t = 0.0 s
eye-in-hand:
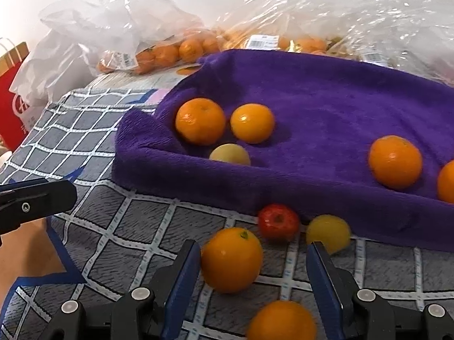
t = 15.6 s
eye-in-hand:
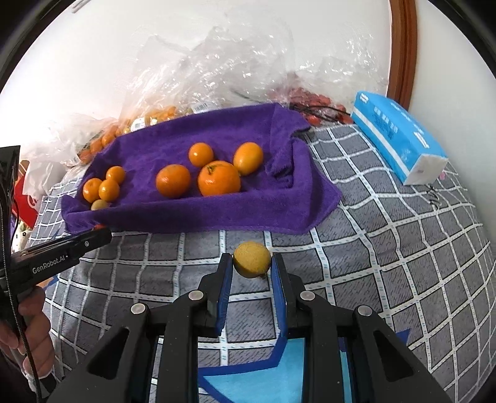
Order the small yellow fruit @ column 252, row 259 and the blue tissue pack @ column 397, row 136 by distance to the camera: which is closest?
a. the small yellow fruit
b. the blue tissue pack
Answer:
a.
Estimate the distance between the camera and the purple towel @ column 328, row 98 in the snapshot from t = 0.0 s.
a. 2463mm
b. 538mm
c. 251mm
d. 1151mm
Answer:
c.
